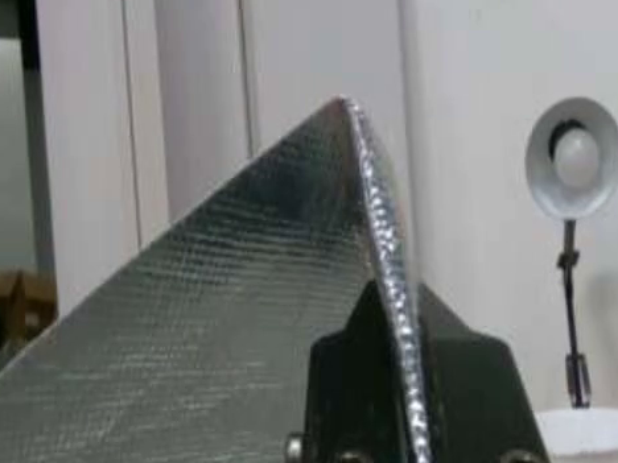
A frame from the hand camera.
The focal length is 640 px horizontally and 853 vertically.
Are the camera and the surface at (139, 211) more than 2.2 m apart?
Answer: No.
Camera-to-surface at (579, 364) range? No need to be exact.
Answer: 1.0 m.
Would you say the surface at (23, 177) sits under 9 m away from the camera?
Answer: Yes.
